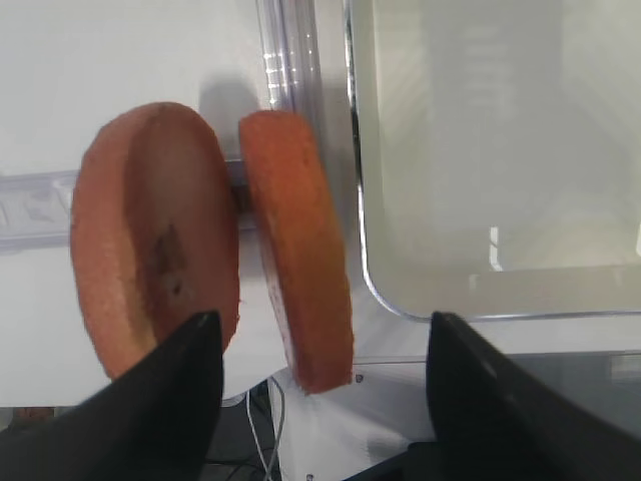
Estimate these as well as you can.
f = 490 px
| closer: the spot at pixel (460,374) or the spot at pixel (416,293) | spot at pixel (460,374) |
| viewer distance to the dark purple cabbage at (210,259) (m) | Not visible. |
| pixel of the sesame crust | Not in this picture. |
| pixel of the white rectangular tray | (373,251) |
